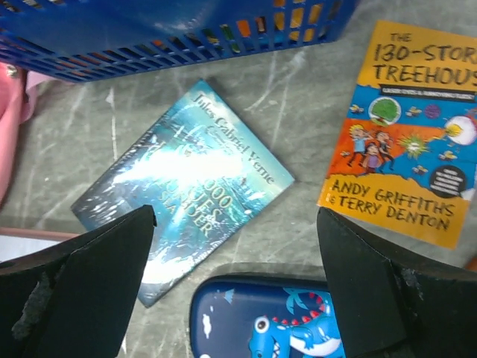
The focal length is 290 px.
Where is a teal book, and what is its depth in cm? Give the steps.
Pixel: (186, 186)
Edge pixels: (131, 145), (221, 244)
Apparent size = sqrt((221 - 131)^2 + (244 - 145)^2) = 134 px
Real size: about 14.9 cm
Depth = focal length * real size / apparent size = 290 * 14.9 / 134 = 32.2 cm
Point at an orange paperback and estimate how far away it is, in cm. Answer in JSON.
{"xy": [411, 126], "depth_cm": 28.4}
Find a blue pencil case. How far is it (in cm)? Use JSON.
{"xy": [268, 321], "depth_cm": 28.3}
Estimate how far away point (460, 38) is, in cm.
28.0
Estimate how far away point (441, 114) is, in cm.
27.9
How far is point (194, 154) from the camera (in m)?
0.317
